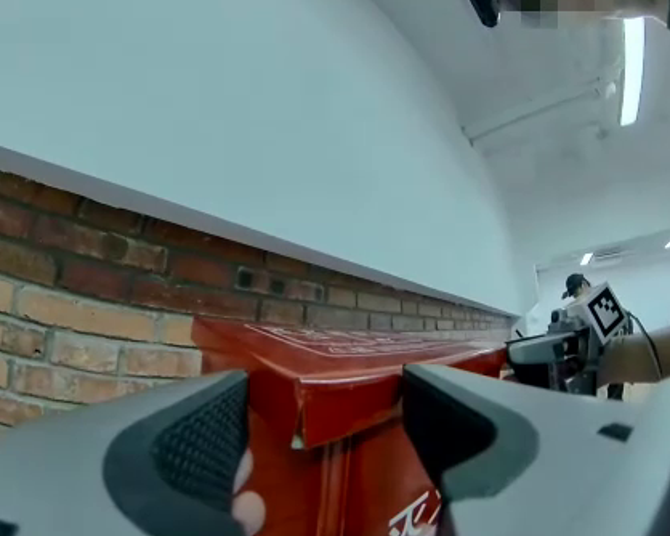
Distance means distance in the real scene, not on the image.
The spot at pixel (380, 413) from the spot at pixel (374, 403), distance?

About 0.8 centimetres.

Check if the spot at pixel (313, 373) is closer to camera than the spot at pixel (348, 26). Reply YES or NO.

YES.

how far away is the spot at pixel (313, 373) from the spot at pixel (143, 275)

About 40.7 centimetres.

If you stretched a string from the spot at pixel (520, 166) straight to the spot at pixel (552, 219), how long would it be?

About 88.0 centimetres.

What distance is the spot at pixel (380, 413) from the camera at?

About 9.2 centimetres.

how far away is the spot at pixel (143, 275) from the camera in this shot

About 34.4 centimetres.

Which one is deeper in the image, the spot at pixel (374, 403) or the spot at pixel (520, 166)?

The spot at pixel (520, 166).

Find the distance between the spot at pixel (552, 219) and the camera.

About 260.5 centimetres.

